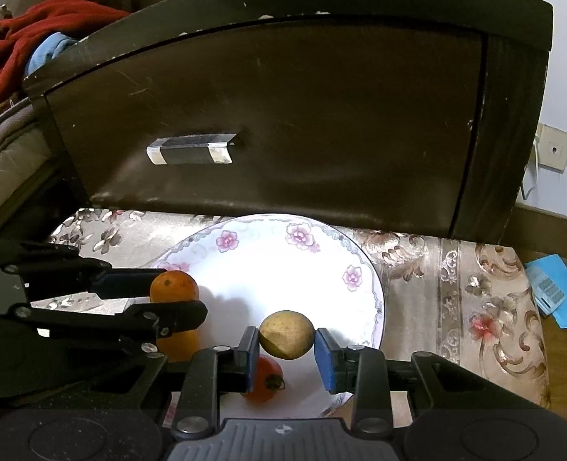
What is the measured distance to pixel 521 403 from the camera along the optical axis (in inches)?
1.84

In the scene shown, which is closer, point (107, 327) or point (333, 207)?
point (107, 327)

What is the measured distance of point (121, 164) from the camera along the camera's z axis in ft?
1.026

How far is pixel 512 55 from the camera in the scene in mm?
128

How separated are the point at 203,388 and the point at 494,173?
0.225m

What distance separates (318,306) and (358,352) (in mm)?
111

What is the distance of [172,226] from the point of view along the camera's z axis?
12.22 inches

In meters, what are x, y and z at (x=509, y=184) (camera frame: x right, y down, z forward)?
(0.168, -0.039, 0.183)

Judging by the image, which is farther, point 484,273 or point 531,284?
point 531,284

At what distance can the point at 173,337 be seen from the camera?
0.583 ft

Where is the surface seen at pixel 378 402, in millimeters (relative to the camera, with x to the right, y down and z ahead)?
(22, 39, 61)

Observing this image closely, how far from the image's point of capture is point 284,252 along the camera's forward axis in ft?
0.799

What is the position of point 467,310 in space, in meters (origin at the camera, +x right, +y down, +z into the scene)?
(0.133, 0.055, 0.188)

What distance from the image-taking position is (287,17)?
0.555 ft

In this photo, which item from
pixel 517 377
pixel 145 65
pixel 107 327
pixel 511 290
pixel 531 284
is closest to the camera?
pixel 107 327

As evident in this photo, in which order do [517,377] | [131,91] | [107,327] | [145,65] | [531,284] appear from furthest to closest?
[531,284]
[131,91]
[145,65]
[517,377]
[107,327]

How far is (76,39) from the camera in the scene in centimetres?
32.3

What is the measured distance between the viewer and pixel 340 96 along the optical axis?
0.197 m

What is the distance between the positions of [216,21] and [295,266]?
0.196 meters

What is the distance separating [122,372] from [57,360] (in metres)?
0.034

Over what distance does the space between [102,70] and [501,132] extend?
13.53 inches

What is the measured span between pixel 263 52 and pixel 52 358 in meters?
0.214

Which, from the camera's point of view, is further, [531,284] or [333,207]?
[531,284]
